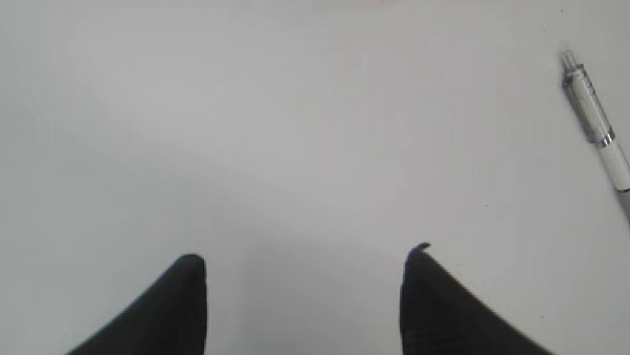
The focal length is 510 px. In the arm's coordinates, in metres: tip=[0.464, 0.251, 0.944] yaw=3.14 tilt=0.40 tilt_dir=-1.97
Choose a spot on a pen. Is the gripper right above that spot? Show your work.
Pen: pixel (578, 85)
Where the gripper would land: (249, 209)
Offset right in the picture ≈ 0.201 m
Offset up in the picture ≈ 0.076 m
Picture right, in the arm's axes = (cos(yaw), sin(yaw)) = (cos(3.14), sin(3.14)) = (-1.000, 0.002)
Picture up, in the arm's axes = (-sin(yaw), cos(yaw)) = (-0.002, -1.000)
Move = offset right * picture right + offset up * picture up = 0.201 * (-1.000, 0.002) + 0.076 * (-0.002, -1.000) = (-0.201, -0.076) m
Target = tip + move = (0.464, 0.251) + (-0.201, -0.076) = (0.263, 0.175) m
Distance to move = sqrt((-0.201)^2 + (-0.076)^2) = 0.215 m
Lined up (within 0.02 m)? 0.215 >= 0.02, so no
